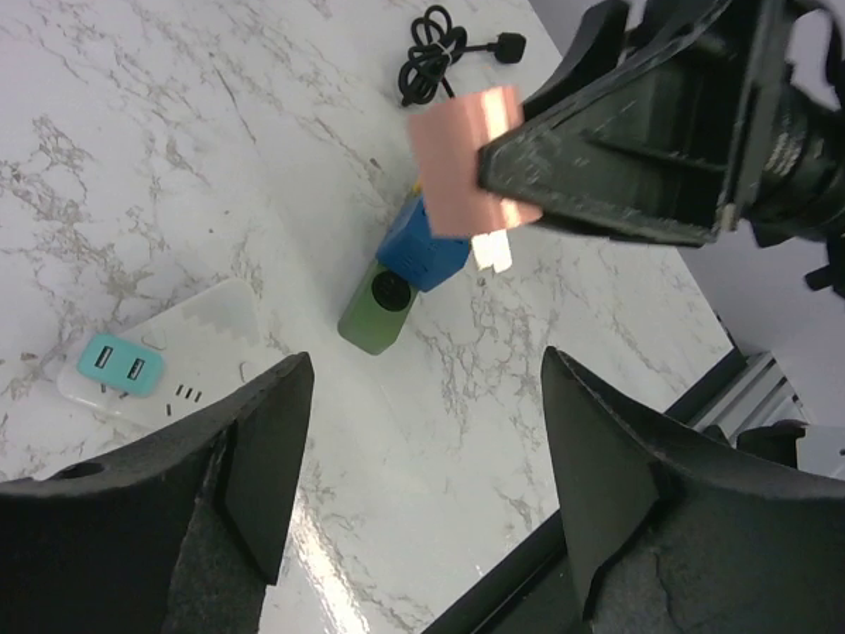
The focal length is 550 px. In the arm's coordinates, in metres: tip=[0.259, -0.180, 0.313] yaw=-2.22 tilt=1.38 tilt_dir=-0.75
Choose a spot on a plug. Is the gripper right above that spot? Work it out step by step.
Plug: at (114, 362)
Spot straight below the gripper: (231, 497)
Error right in the picture ≈ -0.088 m
Error up in the picture ≈ 0.058 m
Picture right, in the arm's axes = (cos(yaw), sin(yaw)) = (cos(-2.22), sin(-2.22)) = (-0.605, -0.797)
Picture up, in the arm's axes = (-sin(yaw), cos(yaw)) = (0.797, -0.605)
Move = error right * picture right + error up * picture up = -0.088 * (-0.605, -0.797) + 0.058 * (0.797, -0.605) = (0.099, 0.035) m
Goal = tip + move = (0.259, -0.180) + (0.099, 0.035) = (0.358, -0.145) m
Distance to move = sqrt(0.099^2 + 0.035^2) = 0.105 m
Lined up (within 0.02 m)? 0.105 >= 0.02, so no
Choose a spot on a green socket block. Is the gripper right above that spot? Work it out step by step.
Green socket block: at (371, 322)
Spot straight below the gripper: (231, 497)
Error right in the picture ≈ 0.086 m
Error up in the picture ≈ 0.139 m
Picture right, in the arm's axes = (cos(yaw), sin(yaw)) = (cos(-2.22), sin(-2.22)) = (-0.605, -0.797)
Picture up, in the arm's axes = (-sin(yaw), cos(yaw)) = (0.797, -0.605)
Move = error right * picture right + error up * picture up = 0.086 * (-0.605, -0.797) + 0.139 * (0.797, -0.605) = (0.059, -0.153) m
Goal = tip + move = (0.259, -0.180) + (0.059, -0.153) = (0.318, -0.333) m
Distance to move = sqrt(0.059^2 + (-0.153)^2) = 0.164 m
Lined up (within 0.02 m)? 0.164 >= 0.02, so no
